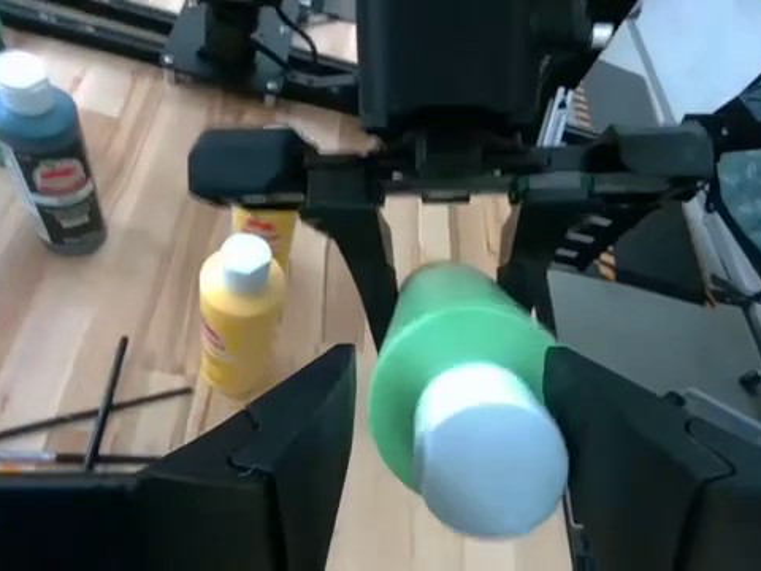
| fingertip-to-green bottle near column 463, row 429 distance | 0.025 m |
